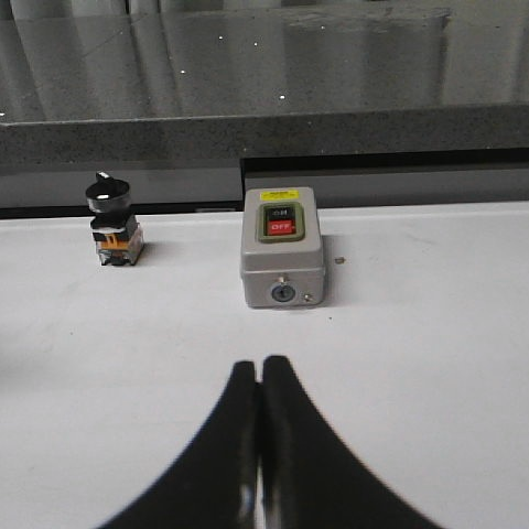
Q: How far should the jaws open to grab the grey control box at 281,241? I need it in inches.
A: 2.2 in
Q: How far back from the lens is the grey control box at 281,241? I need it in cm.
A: 37.6 cm
